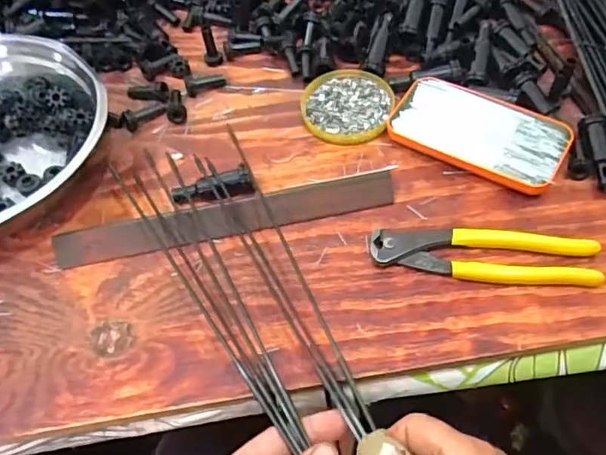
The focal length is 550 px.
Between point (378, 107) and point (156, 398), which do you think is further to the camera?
point (378, 107)

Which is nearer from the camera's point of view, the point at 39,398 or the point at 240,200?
the point at 39,398

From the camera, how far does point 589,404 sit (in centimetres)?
98.8

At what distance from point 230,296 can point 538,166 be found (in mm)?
265

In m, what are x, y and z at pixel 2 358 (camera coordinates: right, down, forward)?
(-0.212, 0.093, 0.402)

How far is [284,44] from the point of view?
21.50 inches

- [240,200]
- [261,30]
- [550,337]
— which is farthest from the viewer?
[261,30]

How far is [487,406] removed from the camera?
105.4cm

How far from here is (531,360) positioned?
384 millimetres

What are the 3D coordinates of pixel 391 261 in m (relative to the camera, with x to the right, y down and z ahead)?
(0.067, 0.025, 0.406)

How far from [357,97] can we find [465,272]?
20.4 cm

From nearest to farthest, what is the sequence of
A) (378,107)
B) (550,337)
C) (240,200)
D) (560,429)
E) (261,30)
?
(550,337), (240,200), (378,107), (261,30), (560,429)

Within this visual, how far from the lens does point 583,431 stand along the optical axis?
983 millimetres

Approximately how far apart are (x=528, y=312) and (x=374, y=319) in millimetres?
110

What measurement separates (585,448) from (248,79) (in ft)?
2.961

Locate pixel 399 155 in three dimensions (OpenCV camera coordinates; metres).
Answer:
(0.084, -0.063, 0.473)

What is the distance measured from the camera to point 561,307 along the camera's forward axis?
0.379m

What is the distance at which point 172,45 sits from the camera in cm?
58.6

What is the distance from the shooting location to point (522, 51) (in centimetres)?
51.1

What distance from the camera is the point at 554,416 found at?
101.3cm

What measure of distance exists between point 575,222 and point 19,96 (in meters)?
0.506

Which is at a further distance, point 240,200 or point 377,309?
point 240,200

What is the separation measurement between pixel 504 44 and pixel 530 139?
0.124 meters
